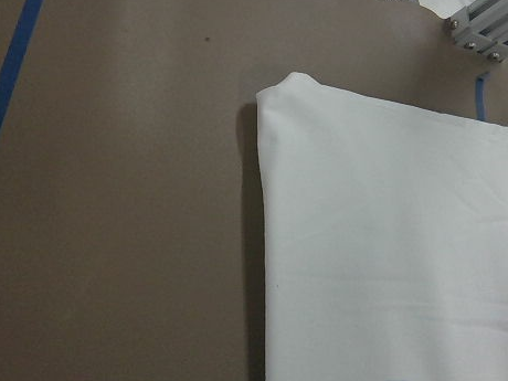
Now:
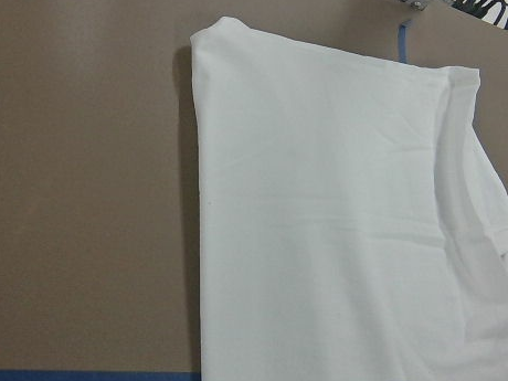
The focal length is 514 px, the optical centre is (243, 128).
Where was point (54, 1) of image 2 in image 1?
[114, 56]
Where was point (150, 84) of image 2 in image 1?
[212, 146]
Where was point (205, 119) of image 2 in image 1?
[271, 186]
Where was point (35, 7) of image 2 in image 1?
[94, 62]
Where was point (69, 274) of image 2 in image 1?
[120, 367]
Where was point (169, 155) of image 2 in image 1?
[232, 226]
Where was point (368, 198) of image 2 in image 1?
[449, 276]
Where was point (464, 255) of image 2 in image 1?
out of view
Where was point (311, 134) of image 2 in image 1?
[385, 202]
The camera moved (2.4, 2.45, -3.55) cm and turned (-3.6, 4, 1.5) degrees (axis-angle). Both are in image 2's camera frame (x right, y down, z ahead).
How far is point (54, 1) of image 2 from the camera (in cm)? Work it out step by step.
In image 1: (114, 56)
Lens distortion: small
With the camera's turn undone = (114, 56) rotated by (3.6, -4, -1.5) degrees = (71, 25)
Shift in y = 25 − 1 = 24 px
Pixels from centre = 25 − 128 = -103 px
Depth = (focal length × move down − pixels from centre × move ahead) / shift = (514 × 2.45 − (-103) × (-3.55)) / 24 = (1259.3 − 365.65) / 24 = 893.65 / 24 = 37.2 cm
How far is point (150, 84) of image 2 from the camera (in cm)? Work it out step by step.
In image 1: (212, 146)
Lens distortion: small
With the camera's turn undone = (212, 146) rotated by (3.6, -4, -1.5) degrees = (176, 115)
Shift in y = 115 − 84 = 31 px
Pixels from centre = 115 − 128 = -13 px
Depth = (focal length × move down − pixels from centre × move ahead) / shift = (514 × 2.45 − (-13) × (-3.55)) / 31 = (1259.3 − 46.15) / 31 = 1213.15 / 31 = 39.1 cm
